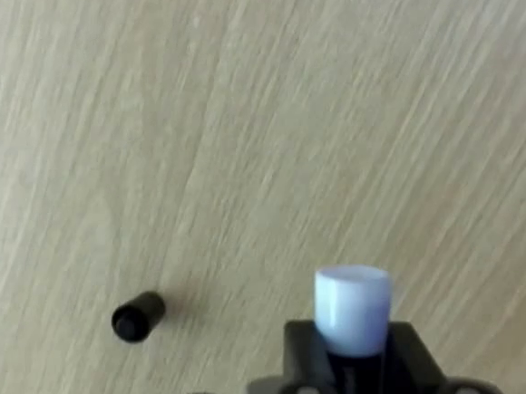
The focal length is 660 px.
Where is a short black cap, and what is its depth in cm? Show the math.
Position in the image: (138, 313)
Opposite edges: (118, 336), (159, 295)
Apparent span = √((159 − 118)² + (336 − 295)²) = 58 px
Physical span ≈ 2.7 cm
Depth = focal length × physical span ÷ apparent span = 660 × 2.7 ÷ 58 = 30.7 cm
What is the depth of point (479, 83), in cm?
24.3
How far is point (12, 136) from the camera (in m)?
0.303
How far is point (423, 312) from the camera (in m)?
0.277
